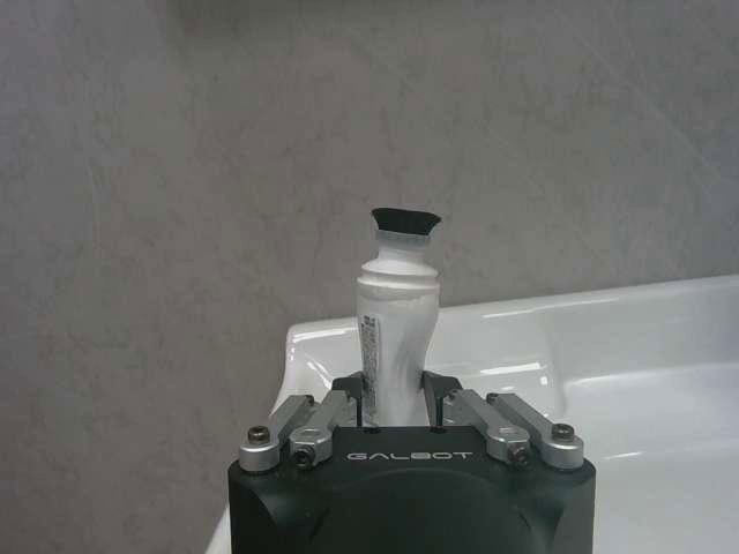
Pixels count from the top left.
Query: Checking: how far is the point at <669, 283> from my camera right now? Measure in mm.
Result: 370 mm
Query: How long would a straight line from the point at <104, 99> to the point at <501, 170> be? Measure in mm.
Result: 318 mm
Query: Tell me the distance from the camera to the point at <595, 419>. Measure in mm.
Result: 323 mm
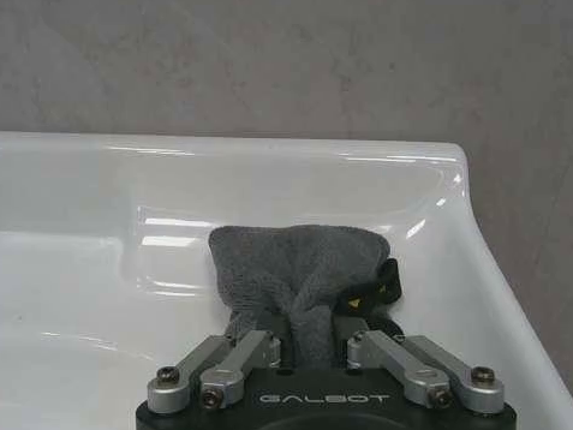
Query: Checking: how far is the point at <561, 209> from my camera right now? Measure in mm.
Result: 319 mm
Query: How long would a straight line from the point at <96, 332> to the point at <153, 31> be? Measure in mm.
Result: 174 mm
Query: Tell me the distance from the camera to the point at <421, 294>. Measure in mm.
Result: 249 mm
